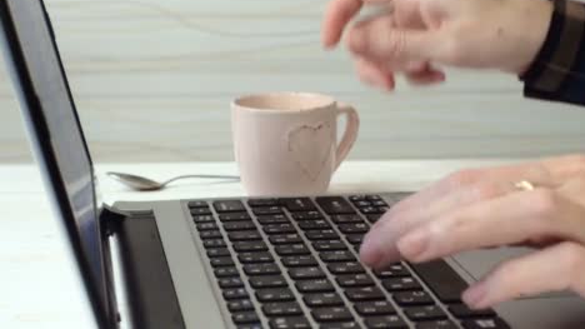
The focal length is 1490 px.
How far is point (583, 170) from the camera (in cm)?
89.5
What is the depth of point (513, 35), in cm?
113.0
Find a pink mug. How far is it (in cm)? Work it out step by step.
Pixel: (290, 141)
Opposite edges: (235, 151), (358, 129)
Size in pixels = sqrt((358 - 235)^2 + (151 - 129)^2) = 125 px
Actual size: about 9.8 cm
Depth = focal length * actual size / size in pixels = 1490 * 9.8 / 125 = 116.8 cm
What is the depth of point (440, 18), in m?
1.098
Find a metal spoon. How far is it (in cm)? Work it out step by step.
Pixel: (159, 184)
Opposite edges: (106, 174), (239, 179)
Size in pixels = sqrt((239 - 106)^2 + (179 - 174)^2) = 133 px
Actual size: about 11.0 cm
Depth = focal length * actual size / size in pixels = 1490 * 11.0 / 133 = 123.2 cm
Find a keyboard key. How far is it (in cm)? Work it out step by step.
Pixel: (441, 279)
Opposite edges: (414, 264), (460, 294)
Size in pixels = sqrt((460 - 414)^2 + (294 - 264)^2) = 55 px
Actual size: about 3.4 cm
Depth = focal length * actual size / size in pixels = 1490 * 3.4 / 55 = 92.1 cm
